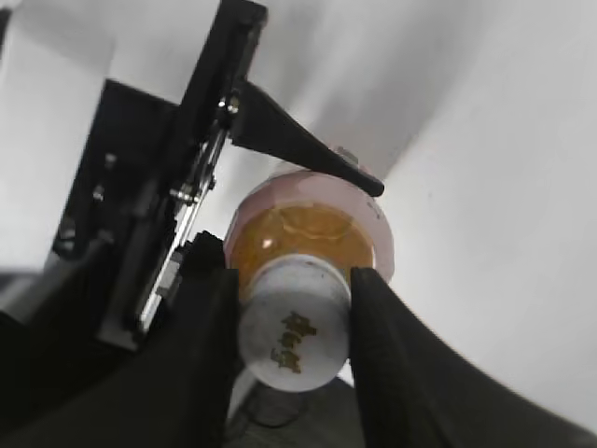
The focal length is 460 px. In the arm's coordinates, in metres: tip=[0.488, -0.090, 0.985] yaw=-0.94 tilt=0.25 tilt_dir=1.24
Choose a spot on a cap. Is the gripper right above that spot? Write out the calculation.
Cap: at (294, 337)
Spot straight below the gripper: (296, 303)
Error right in the picture ≈ 0.002 m
Error up in the picture ≈ -0.001 m
Picture right, in the arm's axes = (cos(yaw), sin(yaw)) = (cos(-0.94), sin(-0.94)) = (0.590, -0.808)
Picture up, in the arm's axes = (-sin(yaw), cos(yaw)) = (0.808, 0.590)
Move = error right × picture right + error up × picture up = 0.002 × (0.590, -0.808) + (-0.001) × (0.808, 0.590) = (0.000, -0.002) m
Goal = tip + move = (0.488, -0.090) + (0.000, -0.002) = (0.488, -0.092) m
Distance to move = √(0.000² + (-0.002)²) = 0.002 m
Lined up (within 0.02 m)? 0.002 < 0.02, so yes
